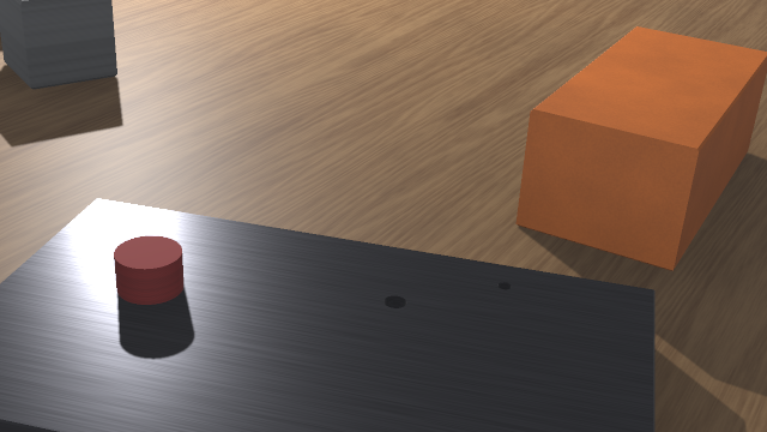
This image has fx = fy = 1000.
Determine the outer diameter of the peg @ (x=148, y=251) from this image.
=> 0.7 inches
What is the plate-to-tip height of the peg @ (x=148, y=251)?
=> 0.5 inches
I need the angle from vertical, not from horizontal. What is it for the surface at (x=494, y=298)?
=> 90 deg
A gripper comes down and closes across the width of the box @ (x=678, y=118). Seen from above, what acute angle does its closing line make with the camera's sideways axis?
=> 28 deg
